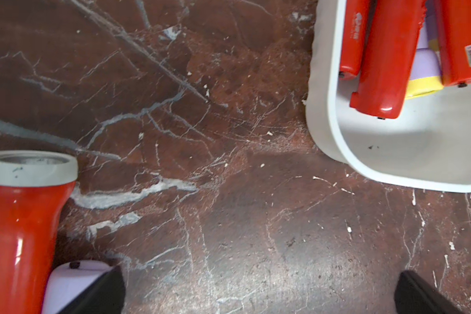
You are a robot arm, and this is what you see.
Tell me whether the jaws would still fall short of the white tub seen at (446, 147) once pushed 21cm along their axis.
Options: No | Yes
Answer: No
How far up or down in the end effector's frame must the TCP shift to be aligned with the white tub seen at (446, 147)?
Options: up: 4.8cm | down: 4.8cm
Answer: down: 4.8cm
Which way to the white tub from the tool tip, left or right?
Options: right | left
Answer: right
